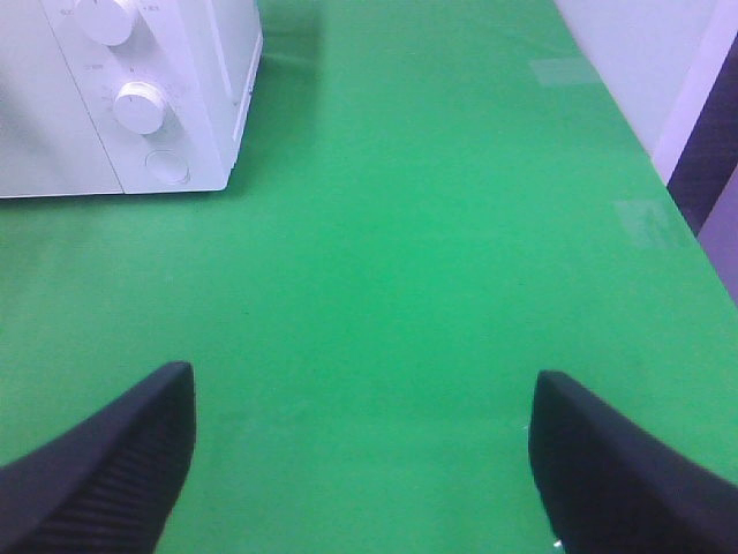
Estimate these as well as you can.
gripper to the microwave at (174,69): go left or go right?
Left.

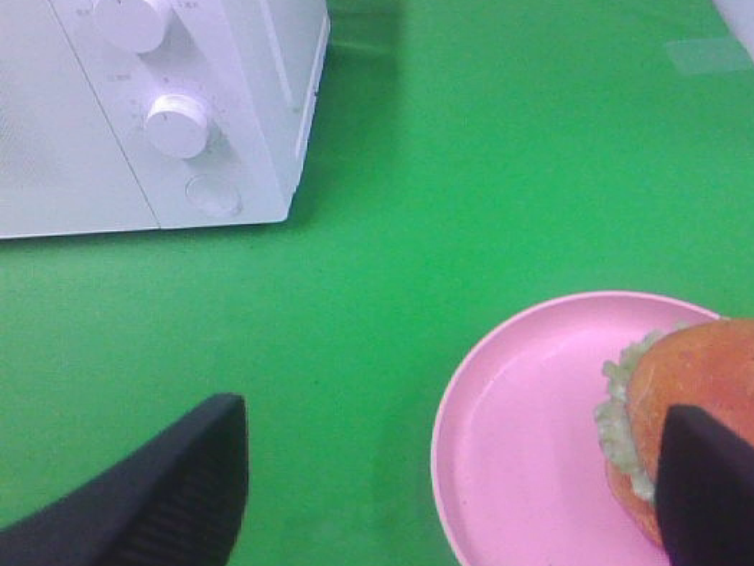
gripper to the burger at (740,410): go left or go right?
Right.

